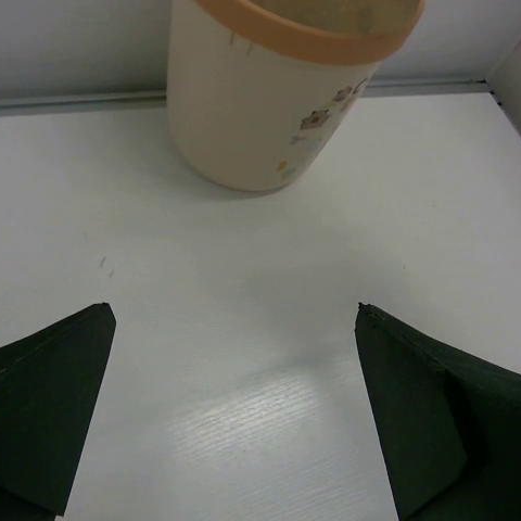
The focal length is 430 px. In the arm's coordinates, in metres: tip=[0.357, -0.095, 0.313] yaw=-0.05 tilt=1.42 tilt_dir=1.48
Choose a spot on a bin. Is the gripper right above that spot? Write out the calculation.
Bin: at (268, 75)
Going straight down, the gripper lands at: (167, 441)
Error right in the picture ≈ 0.049 m
Error up in the picture ≈ 0.271 m
Picture right, in the arm's axes = (cos(yaw), sin(yaw)) = (cos(-0.05), sin(-0.05)) = (0.999, -0.050)
Picture up, in the arm's axes = (-sin(yaw), cos(yaw)) = (0.050, 0.999)
Move = error right × picture right + error up × picture up = 0.049 × (0.999, -0.050) + 0.271 × (0.050, 0.999) = (0.063, 0.268) m
Goal = tip + move = (0.357, -0.095) + (0.063, 0.268) = (0.420, 0.173) m
Length of the move = √(0.063² + 0.268²) = 0.275 m
Lined up (within 0.02 m)? 0.275 ≥ 0.02, so no
